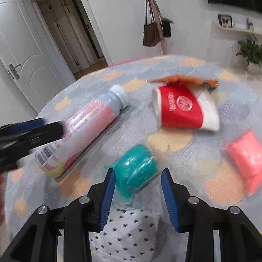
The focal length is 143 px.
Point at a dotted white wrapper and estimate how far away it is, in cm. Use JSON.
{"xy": [126, 236], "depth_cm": 10.4}
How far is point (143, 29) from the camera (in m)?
1.241
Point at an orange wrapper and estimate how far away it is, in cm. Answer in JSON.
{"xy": [186, 80], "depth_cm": 16.8}
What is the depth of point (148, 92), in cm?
24.4
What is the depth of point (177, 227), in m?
0.064
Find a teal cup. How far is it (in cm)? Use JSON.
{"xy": [136, 171], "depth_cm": 13.5}
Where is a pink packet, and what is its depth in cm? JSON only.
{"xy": [250, 159], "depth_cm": 10.7}
